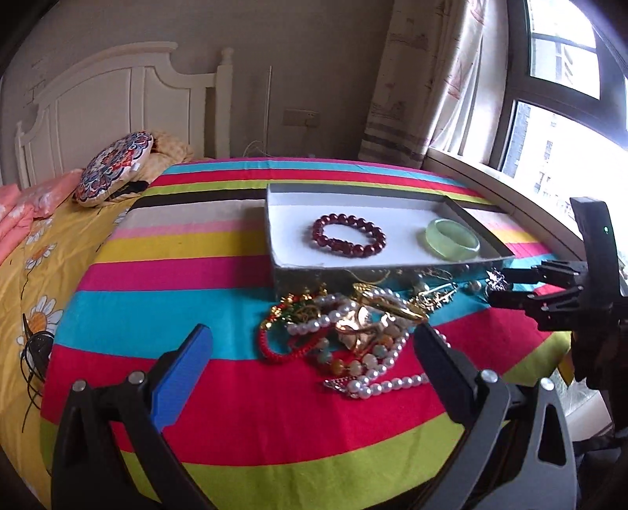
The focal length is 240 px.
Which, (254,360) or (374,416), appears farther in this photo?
(254,360)

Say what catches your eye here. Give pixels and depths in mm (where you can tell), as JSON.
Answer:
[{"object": "striped cloth", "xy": [220, 275], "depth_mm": 199}, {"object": "patterned cushion", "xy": [114, 169], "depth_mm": 554}, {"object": "white headboard", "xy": [118, 90]}, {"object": "red cord", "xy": [278, 357]}, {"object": "curtain", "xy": [432, 71]}]

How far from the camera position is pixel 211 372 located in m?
0.13

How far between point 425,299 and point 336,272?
8.6cm

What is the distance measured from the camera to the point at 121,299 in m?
0.16

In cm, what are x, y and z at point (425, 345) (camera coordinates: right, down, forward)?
(4.9, 3.8, 9.3)

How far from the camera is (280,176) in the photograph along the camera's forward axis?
16.56 inches

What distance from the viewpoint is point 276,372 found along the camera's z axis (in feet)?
0.45

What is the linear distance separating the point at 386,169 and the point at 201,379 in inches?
23.46

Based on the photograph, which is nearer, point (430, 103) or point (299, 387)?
point (299, 387)

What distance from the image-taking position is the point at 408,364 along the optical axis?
14.7 centimetres

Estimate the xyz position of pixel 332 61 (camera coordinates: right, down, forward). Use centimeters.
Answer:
(9.7, -97.2, 89.3)

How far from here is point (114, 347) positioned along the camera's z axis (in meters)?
0.12

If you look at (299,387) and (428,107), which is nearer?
(299,387)

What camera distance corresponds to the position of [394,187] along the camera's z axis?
44.6 centimetres

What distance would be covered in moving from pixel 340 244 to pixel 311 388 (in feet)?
0.47

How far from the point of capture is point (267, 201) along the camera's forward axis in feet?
0.83

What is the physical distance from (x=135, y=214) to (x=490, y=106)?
1.25 metres
